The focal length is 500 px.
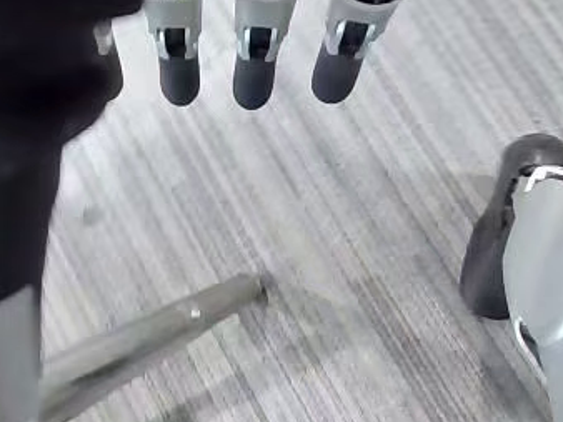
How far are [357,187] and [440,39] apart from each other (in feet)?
0.56

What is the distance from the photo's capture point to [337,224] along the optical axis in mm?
576

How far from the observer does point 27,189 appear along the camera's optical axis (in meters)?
0.07

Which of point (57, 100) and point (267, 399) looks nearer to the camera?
point (57, 100)

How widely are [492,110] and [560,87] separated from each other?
6.0 centimetres

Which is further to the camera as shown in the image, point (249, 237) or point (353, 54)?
point (249, 237)

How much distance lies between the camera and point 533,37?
543mm

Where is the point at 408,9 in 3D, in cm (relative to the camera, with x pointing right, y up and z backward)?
(12.8, 20.9, -55.4)

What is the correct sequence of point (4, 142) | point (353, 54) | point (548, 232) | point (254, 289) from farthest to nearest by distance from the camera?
point (254, 289)
point (548, 232)
point (353, 54)
point (4, 142)

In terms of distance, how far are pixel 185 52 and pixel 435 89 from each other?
44.1 centimetres

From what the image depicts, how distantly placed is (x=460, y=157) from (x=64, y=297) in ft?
1.60

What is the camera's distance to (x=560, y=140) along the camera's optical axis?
1.707 ft

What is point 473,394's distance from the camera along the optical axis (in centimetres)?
56.7

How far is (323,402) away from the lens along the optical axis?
0.58 metres

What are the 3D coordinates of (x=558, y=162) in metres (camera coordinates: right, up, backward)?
(0.238, 0.043, -0.501)

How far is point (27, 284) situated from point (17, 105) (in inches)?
1.35

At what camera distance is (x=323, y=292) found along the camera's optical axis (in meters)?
0.58

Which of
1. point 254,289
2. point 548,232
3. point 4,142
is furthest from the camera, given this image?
point 254,289

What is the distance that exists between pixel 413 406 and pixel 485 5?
0.41 metres

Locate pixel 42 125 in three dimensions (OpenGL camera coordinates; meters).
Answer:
(-0.030, 0.011, -0.060)

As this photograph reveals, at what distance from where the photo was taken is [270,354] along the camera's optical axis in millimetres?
589

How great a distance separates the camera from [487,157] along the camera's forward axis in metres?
0.55

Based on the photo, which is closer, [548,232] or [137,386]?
[548,232]
